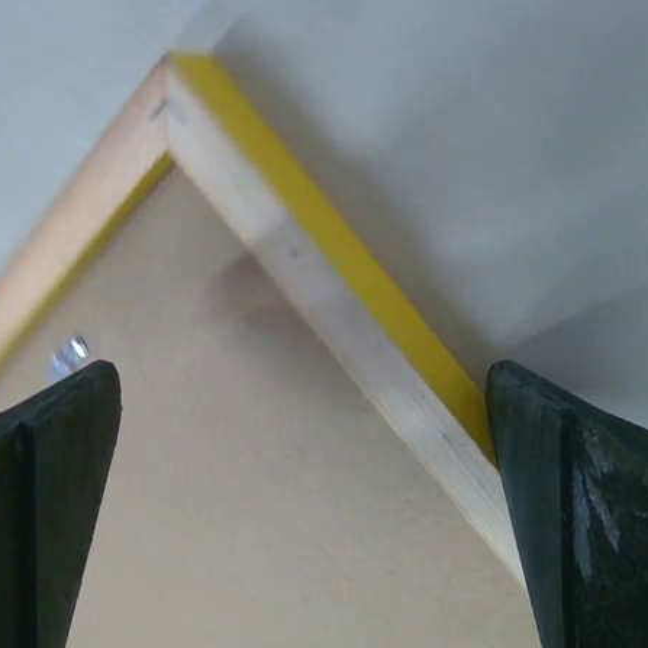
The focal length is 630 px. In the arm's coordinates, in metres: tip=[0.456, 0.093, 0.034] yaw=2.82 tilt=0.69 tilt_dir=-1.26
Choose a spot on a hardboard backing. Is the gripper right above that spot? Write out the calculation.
Hardboard backing: pixel (286, 538)
Where the gripper would land: (330, 349)
Gap right in the image ≈ -0.016 m
Gap up in the image ≈ -0.069 m
Image right, in the arm's axes = (cos(yaw), sin(yaw)) = (cos(2.82), sin(2.82)) = (-0.949, 0.316)
Image up, in the arm's axes = (-sin(yaw), cos(yaw)) = (-0.316, -0.949)
Move = gap right × image right + gap up × image up = -0.016 × (-0.949, 0.316) + (-0.069) × (-0.316, -0.949) = (0.037, 0.060) m
New position = tip + move = (0.456, 0.093) + (0.037, 0.060) = (0.493, 0.153) m
Distance to move = √(0.037² + 0.060²) = 0.070 m
Lined up (within 0.02 m)? 0.070 ≥ 0.02, so no
